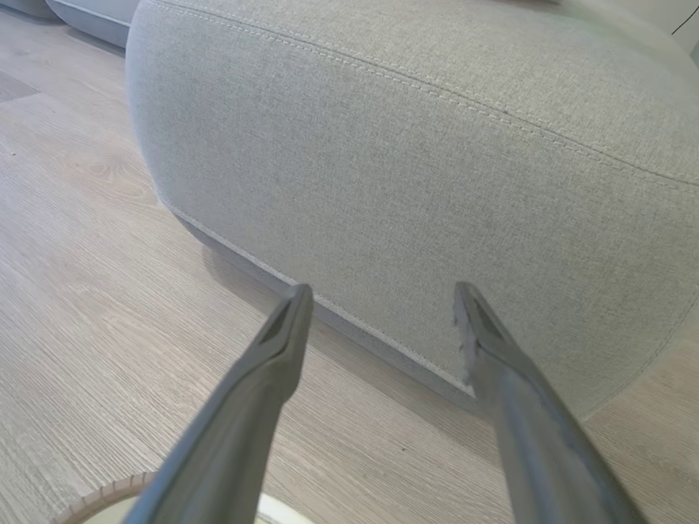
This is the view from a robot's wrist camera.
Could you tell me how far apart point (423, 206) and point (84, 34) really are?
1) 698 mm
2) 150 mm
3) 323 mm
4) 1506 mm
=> 4
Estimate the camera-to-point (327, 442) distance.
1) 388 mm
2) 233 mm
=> 1
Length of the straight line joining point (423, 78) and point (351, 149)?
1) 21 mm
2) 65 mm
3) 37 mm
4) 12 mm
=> 2
